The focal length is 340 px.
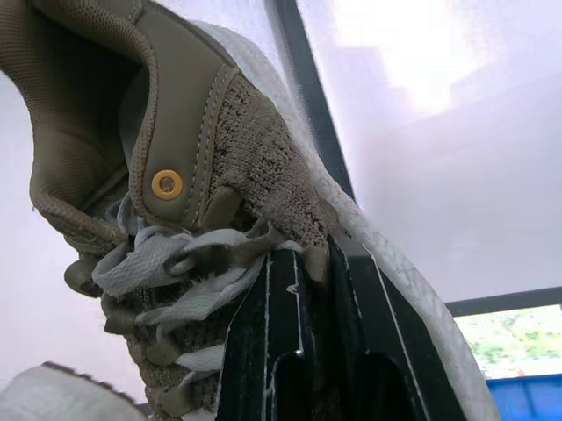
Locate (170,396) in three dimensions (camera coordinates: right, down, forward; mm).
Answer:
(-30, 51, 94)

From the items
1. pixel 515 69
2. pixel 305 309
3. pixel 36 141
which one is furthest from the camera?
pixel 515 69

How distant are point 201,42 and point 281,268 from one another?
2.66 inches

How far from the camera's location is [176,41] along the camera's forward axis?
9.4 centimetres

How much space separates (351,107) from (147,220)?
610 mm

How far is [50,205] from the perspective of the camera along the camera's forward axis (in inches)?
3.89

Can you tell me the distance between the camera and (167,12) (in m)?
0.096

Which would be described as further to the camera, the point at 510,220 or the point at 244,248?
the point at 510,220

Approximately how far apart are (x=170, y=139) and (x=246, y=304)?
4.7 cm

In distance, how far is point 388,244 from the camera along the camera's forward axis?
0.103m

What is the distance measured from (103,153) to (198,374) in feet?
0.260

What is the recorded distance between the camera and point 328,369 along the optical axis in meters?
0.078

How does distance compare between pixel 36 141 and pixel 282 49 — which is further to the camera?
pixel 282 49

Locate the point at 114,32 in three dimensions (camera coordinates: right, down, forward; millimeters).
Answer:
(-45, -49, 94)

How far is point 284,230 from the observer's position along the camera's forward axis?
0.283 feet

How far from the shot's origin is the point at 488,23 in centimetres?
53.9

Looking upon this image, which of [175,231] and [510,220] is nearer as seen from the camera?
[175,231]

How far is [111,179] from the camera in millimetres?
118

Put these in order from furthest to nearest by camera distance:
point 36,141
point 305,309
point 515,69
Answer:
1. point 515,69
2. point 36,141
3. point 305,309

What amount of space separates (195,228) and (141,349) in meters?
0.038

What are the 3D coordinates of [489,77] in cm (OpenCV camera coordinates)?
(34.0, -21.7, 54.8)

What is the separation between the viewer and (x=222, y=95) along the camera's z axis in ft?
0.302
